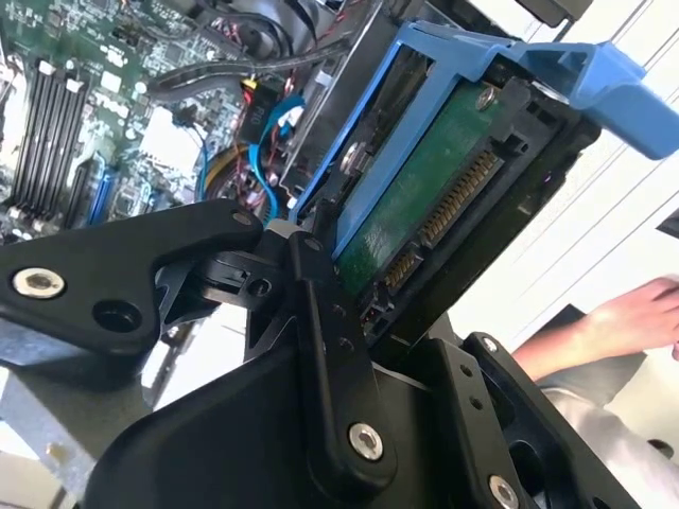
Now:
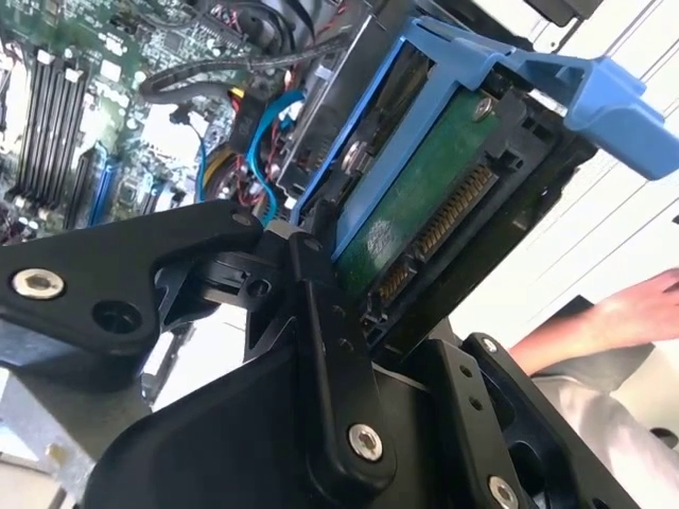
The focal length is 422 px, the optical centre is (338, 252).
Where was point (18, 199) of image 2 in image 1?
[13, 211]
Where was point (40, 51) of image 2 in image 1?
[42, 62]
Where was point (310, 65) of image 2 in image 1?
[310, 71]
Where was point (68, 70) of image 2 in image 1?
[69, 80]
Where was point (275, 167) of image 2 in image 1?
[273, 175]
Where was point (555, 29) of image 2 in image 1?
[547, 29]
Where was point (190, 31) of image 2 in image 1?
[190, 43]
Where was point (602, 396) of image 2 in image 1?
[596, 408]
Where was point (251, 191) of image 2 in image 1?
[249, 200]
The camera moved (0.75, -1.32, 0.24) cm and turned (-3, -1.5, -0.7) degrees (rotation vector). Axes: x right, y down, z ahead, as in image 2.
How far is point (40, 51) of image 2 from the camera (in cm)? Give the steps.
In image 1: (42, 62)
Lens distortion: small
Without the rotation = (42, 62) rotated by (3, 1.5, 0.7) degrees = (53, 35)
Shift in y = 35 − 51 = -16 px
Pixels from centre = 35 − 252 = -217 px
Depth = (focal length × move down − pixels from centre × move ahead) ÷ shift = (422 × (-1.32) − (-217) × 0.24) ÷ (-16) = (-557.04 − (-52.08)) ÷ (-16) = -504.96 ÷ (-16) = 31.6 cm
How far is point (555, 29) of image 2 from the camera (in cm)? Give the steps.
In image 1: (547, 29)
Lens distortion: small
Without the rotation = (547, 29) rotated by (3, 1.5, 0.7) degrees = (570, -1)
Shift in y = -1 − 29 = -30 px
Pixels from centre = -1 − 252 = -253 px
Depth = (focal length × move down − pixels from centre × move ahead) ÷ shift = (422 × (-1.32) − (-253) × 0.24) ÷ (-30) = (-557.04 − (-60.72)) ÷ (-30) = -496.32 ÷ (-30) = 16.5 cm
